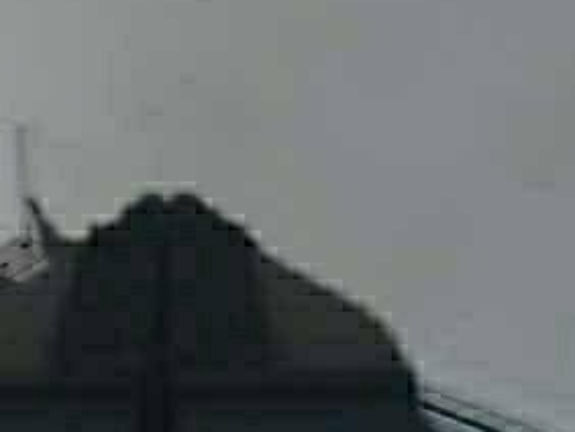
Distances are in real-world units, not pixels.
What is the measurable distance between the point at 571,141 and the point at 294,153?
7.54 inches

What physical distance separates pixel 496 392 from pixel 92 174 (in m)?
0.33

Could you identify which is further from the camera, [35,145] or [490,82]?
[35,145]

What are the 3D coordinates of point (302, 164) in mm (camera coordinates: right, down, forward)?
(10, -34, 853)

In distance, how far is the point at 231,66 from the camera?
0.85 m

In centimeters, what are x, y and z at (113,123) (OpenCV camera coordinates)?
(-12.4, -6.6, 92.6)

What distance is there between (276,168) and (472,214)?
5.57 inches

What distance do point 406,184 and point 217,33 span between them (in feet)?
0.52

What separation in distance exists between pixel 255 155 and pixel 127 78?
0.361 ft

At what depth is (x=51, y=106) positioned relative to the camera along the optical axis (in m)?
0.95

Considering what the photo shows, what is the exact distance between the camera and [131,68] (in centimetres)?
89.7

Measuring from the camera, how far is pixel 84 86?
0.93 m

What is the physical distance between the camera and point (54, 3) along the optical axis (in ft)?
2.98

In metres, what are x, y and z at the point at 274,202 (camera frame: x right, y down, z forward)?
(-0.009, -0.009, 0.881)

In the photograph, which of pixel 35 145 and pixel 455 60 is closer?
pixel 455 60

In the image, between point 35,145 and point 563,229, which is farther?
point 35,145

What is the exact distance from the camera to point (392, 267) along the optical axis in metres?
0.85

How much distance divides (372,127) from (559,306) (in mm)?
155

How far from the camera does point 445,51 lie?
0.76 meters

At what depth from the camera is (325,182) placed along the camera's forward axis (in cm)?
85.0

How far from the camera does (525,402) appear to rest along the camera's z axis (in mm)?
825
